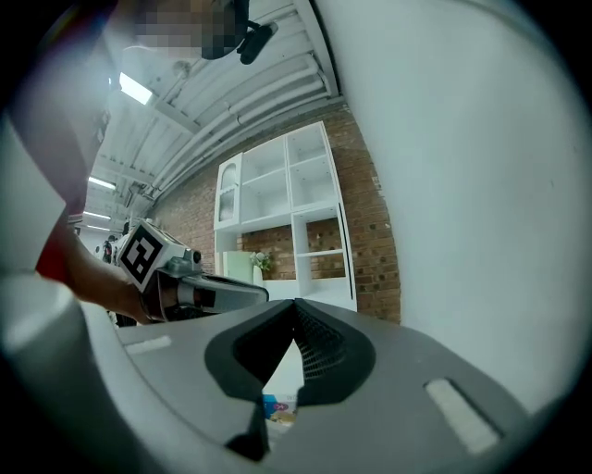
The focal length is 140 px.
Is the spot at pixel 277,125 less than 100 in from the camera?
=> yes
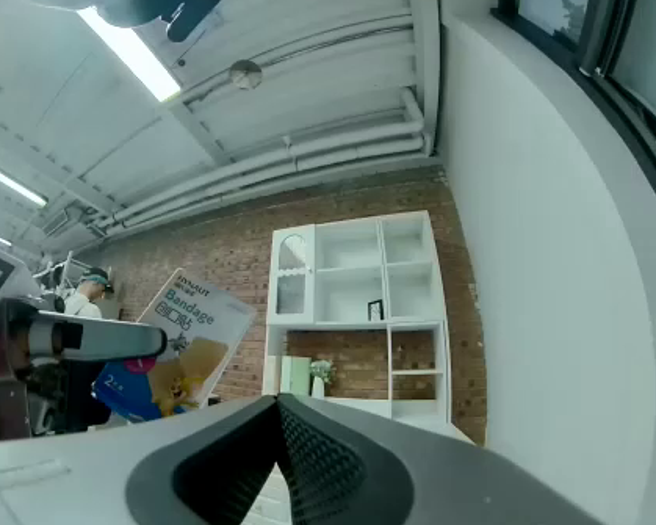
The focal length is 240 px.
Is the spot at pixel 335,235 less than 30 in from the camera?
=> no
